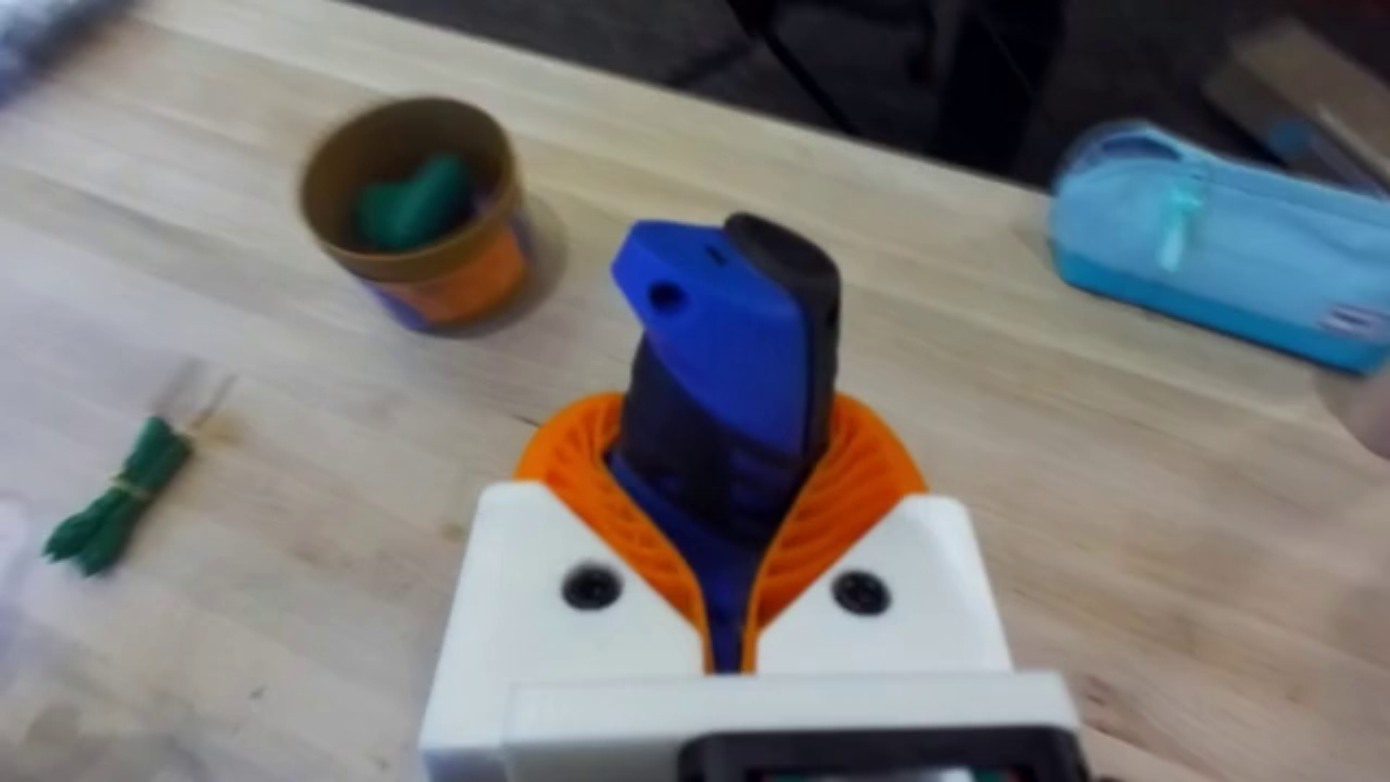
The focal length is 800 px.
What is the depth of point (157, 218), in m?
0.62
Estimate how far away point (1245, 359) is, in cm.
52.3
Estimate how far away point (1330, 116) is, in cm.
158.0
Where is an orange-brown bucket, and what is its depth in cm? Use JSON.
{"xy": [461, 281], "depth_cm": 50.6}
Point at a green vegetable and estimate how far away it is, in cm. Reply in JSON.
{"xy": [120, 498], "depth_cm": 49.3}
